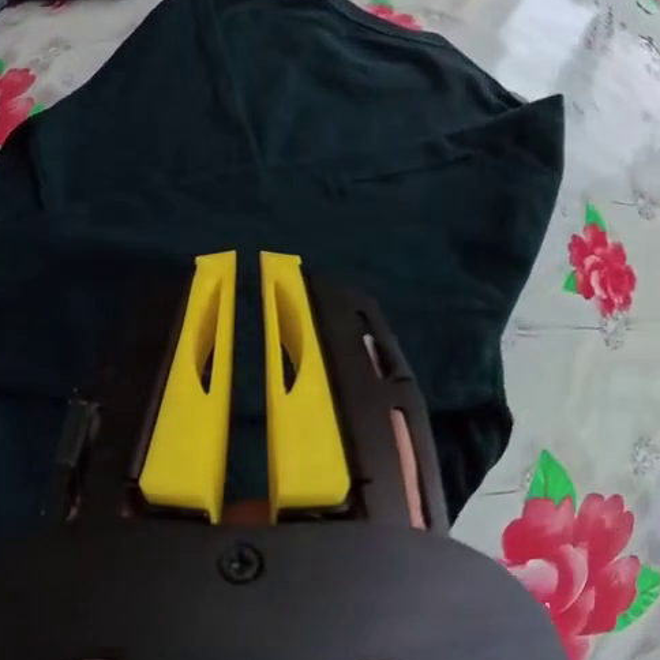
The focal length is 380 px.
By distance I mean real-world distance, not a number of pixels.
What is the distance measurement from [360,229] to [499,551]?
10.19 inches

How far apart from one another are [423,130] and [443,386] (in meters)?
0.21

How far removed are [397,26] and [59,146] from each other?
0.36m

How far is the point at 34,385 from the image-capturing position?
229 millimetres

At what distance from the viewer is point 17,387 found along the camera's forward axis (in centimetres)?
22.6

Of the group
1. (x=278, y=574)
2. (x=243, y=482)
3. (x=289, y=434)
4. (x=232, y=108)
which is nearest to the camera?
(x=278, y=574)

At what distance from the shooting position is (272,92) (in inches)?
11.46

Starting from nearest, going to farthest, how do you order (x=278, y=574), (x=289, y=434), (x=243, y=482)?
(x=278, y=574), (x=289, y=434), (x=243, y=482)

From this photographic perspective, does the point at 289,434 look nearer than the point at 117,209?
Yes

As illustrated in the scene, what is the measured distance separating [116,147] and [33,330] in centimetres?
17.1

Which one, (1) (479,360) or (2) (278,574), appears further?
(1) (479,360)

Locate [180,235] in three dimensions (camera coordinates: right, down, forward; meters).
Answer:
(-0.108, -0.069, 0.257)

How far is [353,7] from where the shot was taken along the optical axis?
322 millimetres

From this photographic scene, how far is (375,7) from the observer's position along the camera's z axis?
0.34 metres

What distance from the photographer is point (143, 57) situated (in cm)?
27.3

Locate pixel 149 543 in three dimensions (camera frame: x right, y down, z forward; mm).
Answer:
(-24, 32, 48)

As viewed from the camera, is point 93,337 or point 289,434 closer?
point 289,434

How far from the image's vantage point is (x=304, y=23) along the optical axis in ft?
1.02

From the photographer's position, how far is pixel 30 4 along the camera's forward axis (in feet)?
1.06

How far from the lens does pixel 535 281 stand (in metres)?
0.29

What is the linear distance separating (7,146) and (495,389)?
0.47m

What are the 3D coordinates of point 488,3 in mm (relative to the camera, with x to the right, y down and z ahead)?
(231, -384, 356)

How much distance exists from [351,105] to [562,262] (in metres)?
0.22
